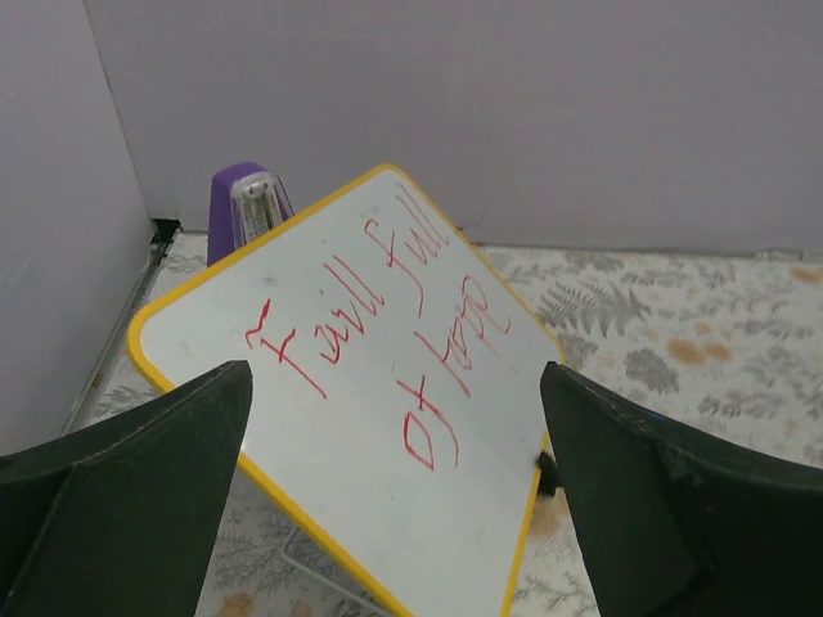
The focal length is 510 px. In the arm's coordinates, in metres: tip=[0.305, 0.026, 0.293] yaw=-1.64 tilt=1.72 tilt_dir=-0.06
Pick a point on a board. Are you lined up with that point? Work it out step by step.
Board: at (347, 463)
Spot straight below the gripper: (370, 587)
Gap right in the image ~ -0.016 m
Gap up in the image ~ 0.060 m
Image right, in the arm's axes = (cos(yaw), sin(yaw)) = (cos(-1.64), sin(-1.64)) = (-0.069, -0.998)
Image up, in the arm's axes = (-sin(yaw), cos(yaw)) = (0.998, -0.069)
Move = gap right * image right + gap up * image up = -0.016 * (-0.069, -0.998) + 0.060 * (0.998, -0.069) = (0.061, 0.012) m
New position = tip + move = (0.305, 0.026) + (0.061, 0.012) = (0.366, 0.038) m
Length of the move = sqrt(0.061**2 + 0.012**2) = 0.062 m
Lined up (within 0.02 m)? 0.062 >= 0.02, so no
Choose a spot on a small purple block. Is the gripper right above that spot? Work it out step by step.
Small purple block: at (244, 203)
Spot straight below the gripper: (370, 587)
Gap right in the image ~ -0.107 m
Gap up in the image ~ 0.226 m
Image right, in the arm's axes = (cos(yaw), sin(yaw)) = (cos(-1.64), sin(-1.64)) = (-0.069, -0.998)
Image up, in the arm's axes = (-sin(yaw), cos(yaw)) = (0.998, -0.069)
Move = gap right * image right + gap up * image up = -0.107 * (-0.069, -0.998) + 0.226 * (0.998, -0.069) = (0.233, 0.091) m
New position = tip + move = (0.305, 0.026) + (0.233, 0.091) = (0.538, 0.117) m
Length of the move = sqrt(0.233**2 + 0.091**2) = 0.250 m
Lined up (within 0.02 m)? 0.250 >= 0.02, so no
